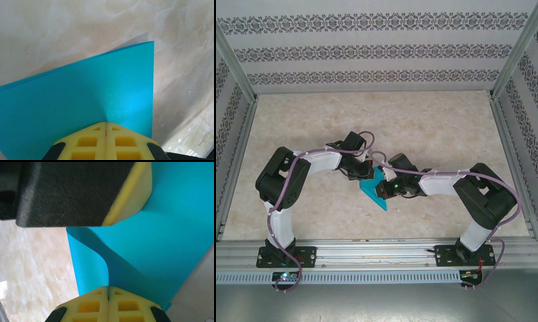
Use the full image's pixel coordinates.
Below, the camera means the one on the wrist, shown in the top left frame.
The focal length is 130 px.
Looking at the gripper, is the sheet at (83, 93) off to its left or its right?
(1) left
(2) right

1

